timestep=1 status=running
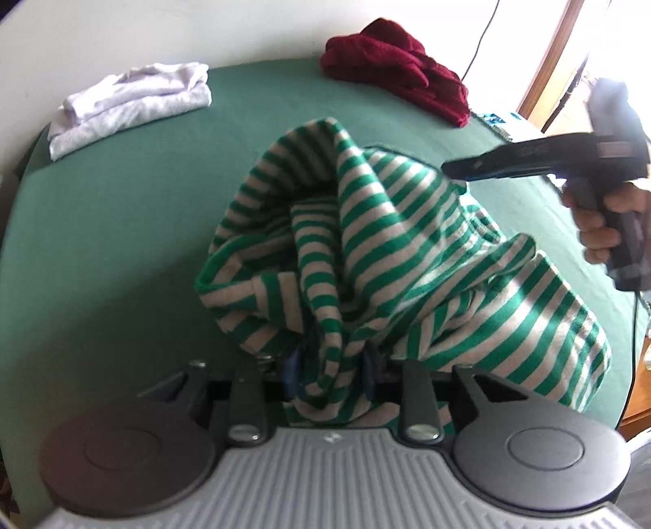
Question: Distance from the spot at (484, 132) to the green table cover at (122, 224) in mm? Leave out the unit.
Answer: 554

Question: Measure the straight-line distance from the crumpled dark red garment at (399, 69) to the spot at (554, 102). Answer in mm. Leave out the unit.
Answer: 1288

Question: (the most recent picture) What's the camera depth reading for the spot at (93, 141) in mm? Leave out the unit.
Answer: 269

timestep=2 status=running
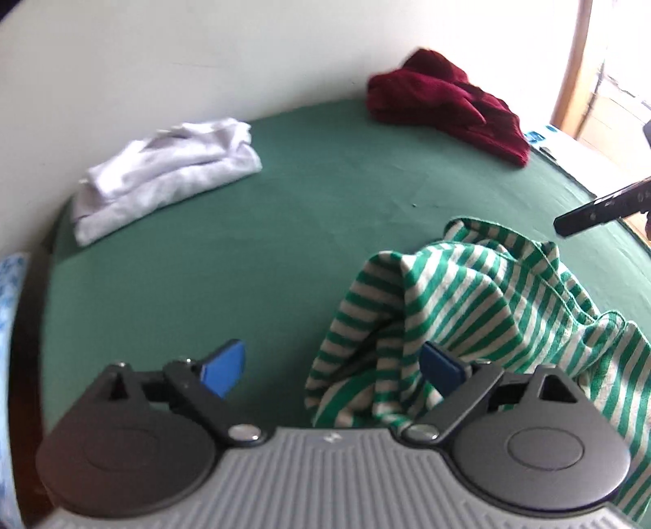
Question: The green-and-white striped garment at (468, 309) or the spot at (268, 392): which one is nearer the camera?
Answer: green-and-white striped garment at (468, 309)

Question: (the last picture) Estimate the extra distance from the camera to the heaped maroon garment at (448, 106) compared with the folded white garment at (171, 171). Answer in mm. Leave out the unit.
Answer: 125

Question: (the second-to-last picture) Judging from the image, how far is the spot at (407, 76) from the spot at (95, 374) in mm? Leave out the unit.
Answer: 578

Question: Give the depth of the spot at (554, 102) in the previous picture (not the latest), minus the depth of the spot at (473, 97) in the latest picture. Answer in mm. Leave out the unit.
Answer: 619

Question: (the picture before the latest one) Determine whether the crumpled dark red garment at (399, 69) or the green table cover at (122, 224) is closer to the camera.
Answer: green table cover

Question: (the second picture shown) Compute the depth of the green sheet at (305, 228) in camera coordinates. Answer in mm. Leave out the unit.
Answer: 281

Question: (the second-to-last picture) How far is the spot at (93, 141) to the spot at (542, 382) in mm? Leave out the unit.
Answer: 518

